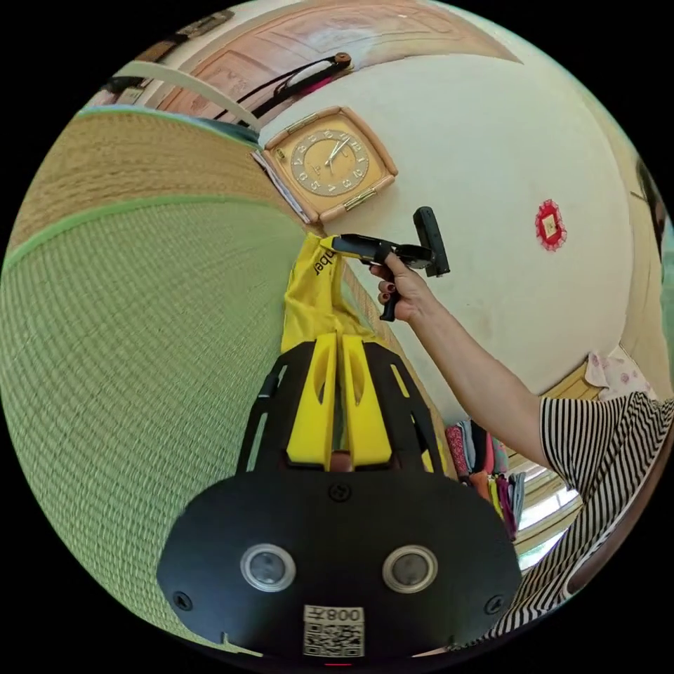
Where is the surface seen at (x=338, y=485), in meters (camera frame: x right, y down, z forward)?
(0.000, 0.041, 0.049)

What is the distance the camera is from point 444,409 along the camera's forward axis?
1.490 metres

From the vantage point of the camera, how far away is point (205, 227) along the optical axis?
0.724 ft

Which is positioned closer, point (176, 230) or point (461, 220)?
point (176, 230)

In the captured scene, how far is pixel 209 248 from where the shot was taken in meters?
0.218

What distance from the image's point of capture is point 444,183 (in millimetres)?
648

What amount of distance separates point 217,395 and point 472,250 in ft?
3.729

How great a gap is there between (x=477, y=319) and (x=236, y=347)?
124.8cm

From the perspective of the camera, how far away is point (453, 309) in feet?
3.257

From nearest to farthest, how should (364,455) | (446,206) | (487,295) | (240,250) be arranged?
(364,455)
(240,250)
(446,206)
(487,295)

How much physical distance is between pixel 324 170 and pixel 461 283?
0.855 metres

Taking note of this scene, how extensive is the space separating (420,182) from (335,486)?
104.1 cm

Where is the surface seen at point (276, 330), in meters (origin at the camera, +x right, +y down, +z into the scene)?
(-0.090, -0.019, 0.278)

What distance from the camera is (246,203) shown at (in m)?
0.349

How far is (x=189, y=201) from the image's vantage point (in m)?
0.199

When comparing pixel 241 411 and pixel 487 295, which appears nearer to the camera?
pixel 241 411

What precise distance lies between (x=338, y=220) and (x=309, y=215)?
0.180 metres

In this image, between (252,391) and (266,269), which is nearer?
(252,391)

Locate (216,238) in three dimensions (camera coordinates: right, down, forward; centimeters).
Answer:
(-18.3, -15.6, 23.6)

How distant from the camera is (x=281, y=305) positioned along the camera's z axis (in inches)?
12.48

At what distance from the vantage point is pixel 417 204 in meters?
0.729

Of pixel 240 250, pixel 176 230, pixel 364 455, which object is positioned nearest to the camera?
pixel 364 455

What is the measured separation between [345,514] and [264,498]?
0.92 inches
